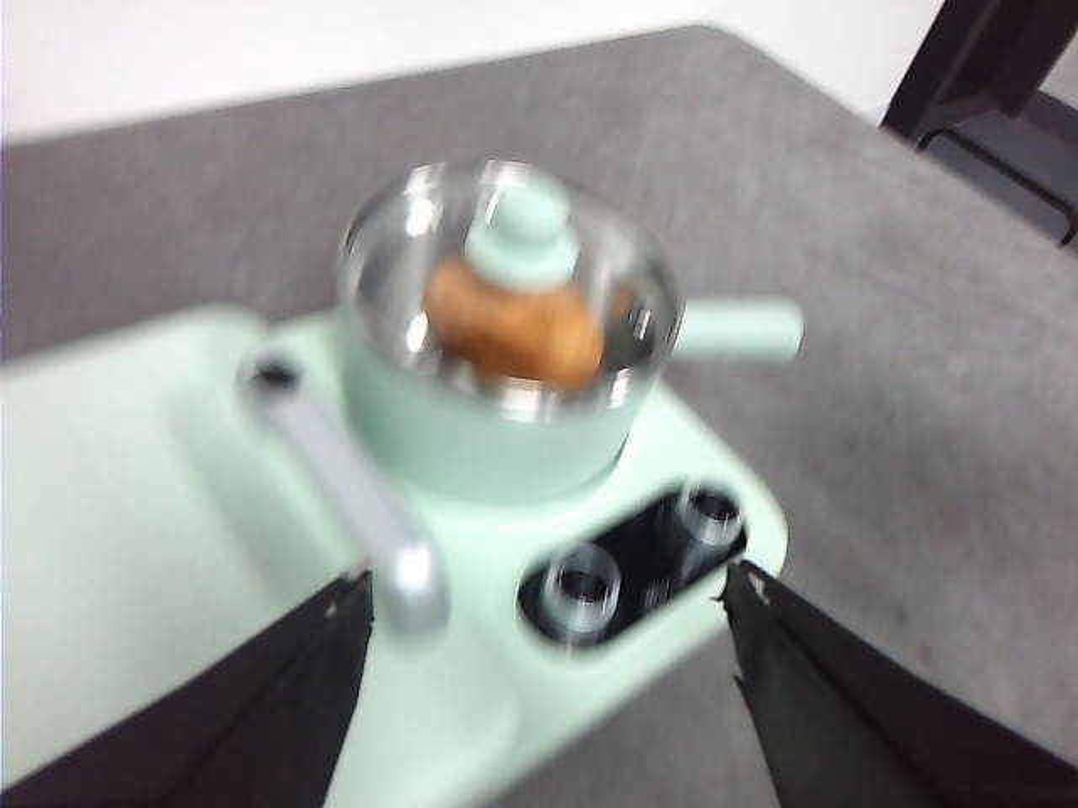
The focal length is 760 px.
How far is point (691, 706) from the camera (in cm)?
38.5
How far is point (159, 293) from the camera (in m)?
0.484
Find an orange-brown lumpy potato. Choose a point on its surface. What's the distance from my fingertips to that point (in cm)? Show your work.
Where the fingertips would meet: pixel (558, 588), depth ~ 12.3 cm
Orange-brown lumpy potato: pixel (512, 325), depth ~ 35.0 cm
Forward = object depth - fingertip depth = 35.0 - 12.3 = 22.7 cm
Right of the fingertips ~ -1.9 cm
Down from the fingertips ~ -6.6 cm
Total distance = sqrt(forward**2 + right**2 + down**2) = sqrt(22.7**2 + (-1.9)**2 + (-6.6)**2) = 23.7 cm
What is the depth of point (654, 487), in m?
0.395
